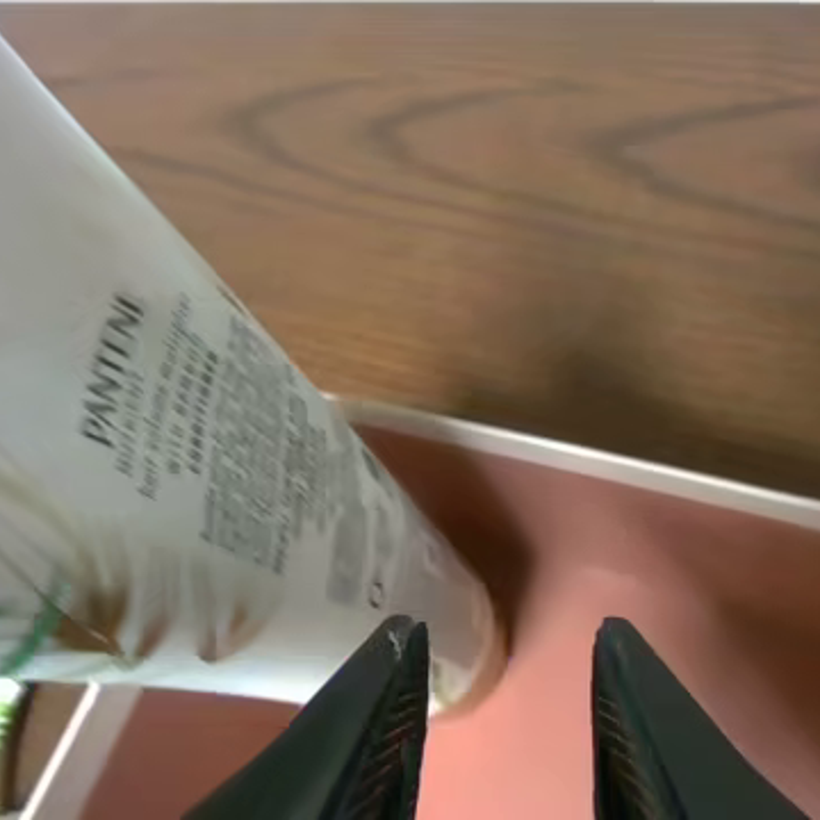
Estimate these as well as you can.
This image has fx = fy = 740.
How far is the white tube from the end of the gripper fingers (cm)? Return JSON.
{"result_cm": 5}

